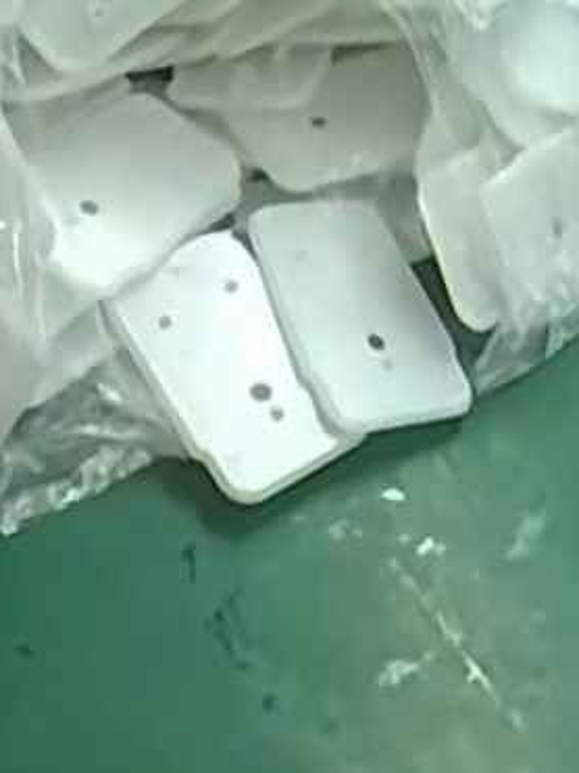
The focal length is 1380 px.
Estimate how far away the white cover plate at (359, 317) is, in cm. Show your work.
Opposite edges: (309, 201), (406, 427)
True size ≈ 6.3 cm
Size in the image = √((406 - 309)² + (427 - 201)²) = 246 px
Distance from the camera = focal length · true size / size in the image = 1380 · 6.3 / 246 = 35.3 cm
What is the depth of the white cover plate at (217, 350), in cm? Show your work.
Opposite edges: (167, 258), (299, 482)
True size ≈ 6.5 cm
Size in the image = √((299 - 167)² + (482 - 258)²) = 260 px
Distance from the camera = focal length · true size / size in the image = 1380 · 6.5 / 260 = 34.5 cm
